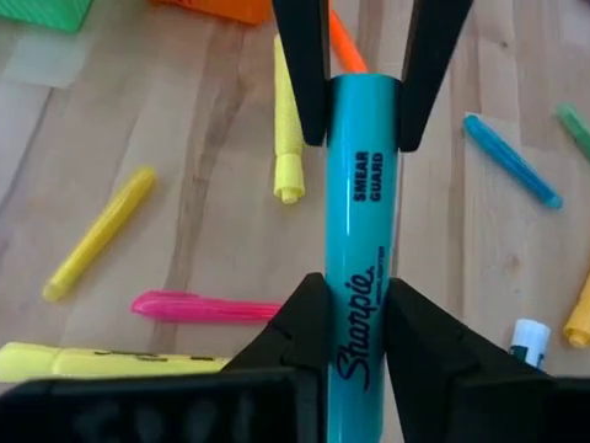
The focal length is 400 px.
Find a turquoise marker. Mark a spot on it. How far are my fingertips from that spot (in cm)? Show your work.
Where the fingertips would meet: pixel (361, 294), depth ≈ 11.0 cm
Turquoise marker: pixel (363, 129), depth ≈ 8.9 cm
Ahead = object depth - fingertip depth = 8.9 - 11.0 = -2.1 cm
Right of the fingertips ≈ -0.1 cm
Down from the fingertips ≈ -4.0 cm
Distance = sqrt(ahead^2 + right^2 + down^2) = sqrt((-2.1)^2 + (-0.1)^2 + (-4.0)^2) = 4.5 cm
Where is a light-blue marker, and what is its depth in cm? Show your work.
Location: (483, 134)
Opposite edges: (465, 119), (561, 207)
Size in the image = sqrt((561 - 465)^2 + (207 - 119)^2) = 130 px
Real size ≈ 8.9 cm
Distance from the camera = focal length * real size / size in the image = 400 * 8.9 / 130 = 27.4 cm
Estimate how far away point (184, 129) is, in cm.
25.3
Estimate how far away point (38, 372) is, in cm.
18.4
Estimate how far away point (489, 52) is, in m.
0.32
